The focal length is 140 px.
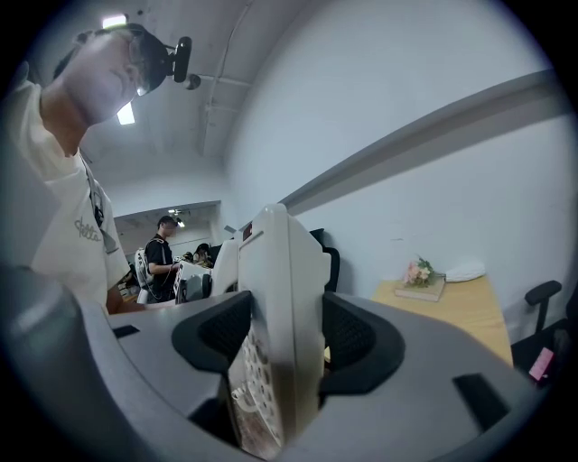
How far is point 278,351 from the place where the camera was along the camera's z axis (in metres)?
0.067

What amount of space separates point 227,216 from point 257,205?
131.8cm

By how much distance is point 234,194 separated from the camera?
8.088 ft

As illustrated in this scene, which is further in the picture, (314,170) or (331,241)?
(331,241)

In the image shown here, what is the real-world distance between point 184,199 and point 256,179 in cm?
171.8

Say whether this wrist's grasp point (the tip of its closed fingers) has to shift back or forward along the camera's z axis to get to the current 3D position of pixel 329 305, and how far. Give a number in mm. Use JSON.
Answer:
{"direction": "back", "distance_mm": 29}

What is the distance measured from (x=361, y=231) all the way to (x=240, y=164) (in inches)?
76.80

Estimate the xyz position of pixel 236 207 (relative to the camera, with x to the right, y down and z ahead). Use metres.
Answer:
(-1.001, -0.417, 2.512)

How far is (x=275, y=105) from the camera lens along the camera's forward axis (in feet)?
3.337

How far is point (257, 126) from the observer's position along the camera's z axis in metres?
1.345

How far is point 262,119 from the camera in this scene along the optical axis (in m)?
1.244

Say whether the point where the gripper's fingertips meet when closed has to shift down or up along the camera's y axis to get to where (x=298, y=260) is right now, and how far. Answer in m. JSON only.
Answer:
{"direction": "up", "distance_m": 0.034}

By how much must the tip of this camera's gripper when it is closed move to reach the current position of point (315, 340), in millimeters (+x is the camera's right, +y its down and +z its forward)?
(26, 24, -29)

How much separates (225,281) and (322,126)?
945mm

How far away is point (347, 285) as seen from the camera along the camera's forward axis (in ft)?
3.291

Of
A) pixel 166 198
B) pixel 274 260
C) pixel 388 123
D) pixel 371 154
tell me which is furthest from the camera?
pixel 166 198

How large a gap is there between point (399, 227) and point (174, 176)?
3426 mm

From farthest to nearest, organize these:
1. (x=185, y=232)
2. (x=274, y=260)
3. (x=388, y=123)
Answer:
(x=185, y=232) → (x=388, y=123) → (x=274, y=260)

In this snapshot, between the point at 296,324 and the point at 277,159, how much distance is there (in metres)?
1.296

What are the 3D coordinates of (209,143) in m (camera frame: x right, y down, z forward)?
(-1.562, -1.696, 2.213)

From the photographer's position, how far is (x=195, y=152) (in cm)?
246.2

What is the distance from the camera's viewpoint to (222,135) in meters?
2.156

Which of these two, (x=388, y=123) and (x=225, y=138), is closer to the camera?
(x=388, y=123)

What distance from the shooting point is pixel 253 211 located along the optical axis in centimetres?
183.6

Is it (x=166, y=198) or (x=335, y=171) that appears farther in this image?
(x=166, y=198)

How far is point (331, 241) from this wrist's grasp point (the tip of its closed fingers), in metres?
1.025

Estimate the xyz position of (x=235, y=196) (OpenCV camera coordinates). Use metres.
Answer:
(-1.004, -0.617, 2.456)
